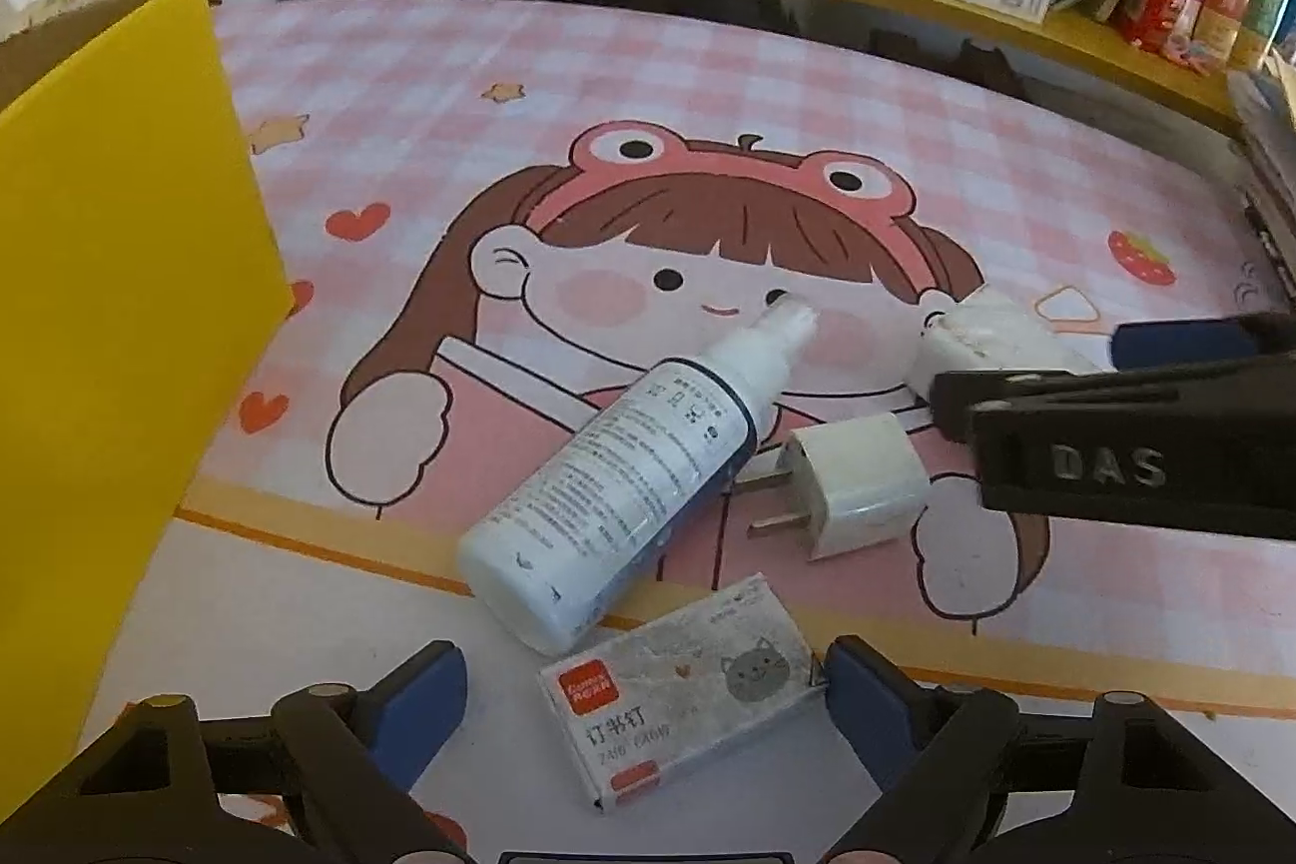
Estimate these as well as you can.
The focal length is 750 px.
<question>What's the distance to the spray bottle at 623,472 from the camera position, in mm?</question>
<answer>157</answer>
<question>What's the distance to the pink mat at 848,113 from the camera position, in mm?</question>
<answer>318</answer>
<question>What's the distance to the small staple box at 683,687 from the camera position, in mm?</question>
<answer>147</answer>
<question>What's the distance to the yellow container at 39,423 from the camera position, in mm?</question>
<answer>119</answer>
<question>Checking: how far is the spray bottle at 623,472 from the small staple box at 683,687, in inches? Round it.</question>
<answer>2</answer>
